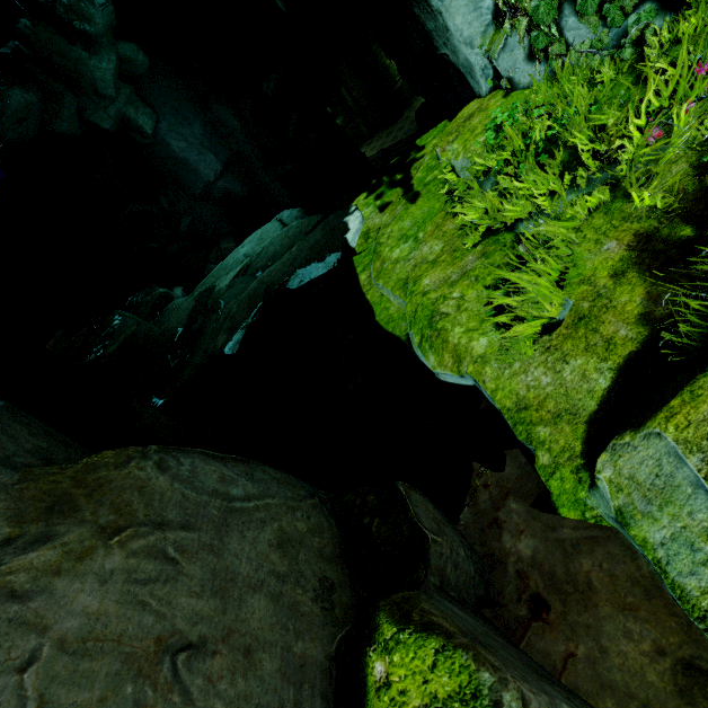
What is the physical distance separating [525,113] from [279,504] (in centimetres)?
437

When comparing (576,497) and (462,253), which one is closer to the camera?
(576,497)

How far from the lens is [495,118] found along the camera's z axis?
158 inches

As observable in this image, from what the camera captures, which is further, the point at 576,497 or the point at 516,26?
the point at 516,26

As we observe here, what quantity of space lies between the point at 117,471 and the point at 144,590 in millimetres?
570

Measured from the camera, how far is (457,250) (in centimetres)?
437

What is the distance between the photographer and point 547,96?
11.8ft

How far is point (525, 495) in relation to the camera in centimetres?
259

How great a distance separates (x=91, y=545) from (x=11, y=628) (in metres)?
0.32

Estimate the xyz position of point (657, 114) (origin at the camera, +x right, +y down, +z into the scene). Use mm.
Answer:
(2332, -1841, 2778)

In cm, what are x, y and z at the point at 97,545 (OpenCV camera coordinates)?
(-99, 74, 139)

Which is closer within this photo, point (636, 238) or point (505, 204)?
point (636, 238)

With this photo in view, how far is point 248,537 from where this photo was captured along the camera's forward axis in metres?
1.87

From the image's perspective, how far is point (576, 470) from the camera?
2.32 m

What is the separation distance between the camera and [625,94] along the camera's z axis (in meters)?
3.14

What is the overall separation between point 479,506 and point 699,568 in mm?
1440

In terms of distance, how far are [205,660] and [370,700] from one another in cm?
61

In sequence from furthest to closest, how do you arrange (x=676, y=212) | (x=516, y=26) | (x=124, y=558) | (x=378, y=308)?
(x=378, y=308)
(x=516, y=26)
(x=676, y=212)
(x=124, y=558)

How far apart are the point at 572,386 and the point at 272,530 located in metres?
2.19

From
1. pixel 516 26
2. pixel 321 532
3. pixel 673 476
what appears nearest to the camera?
pixel 673 476

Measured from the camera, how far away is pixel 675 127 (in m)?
2.67

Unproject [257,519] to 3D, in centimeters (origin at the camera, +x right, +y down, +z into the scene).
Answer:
(-53, 91, 200)
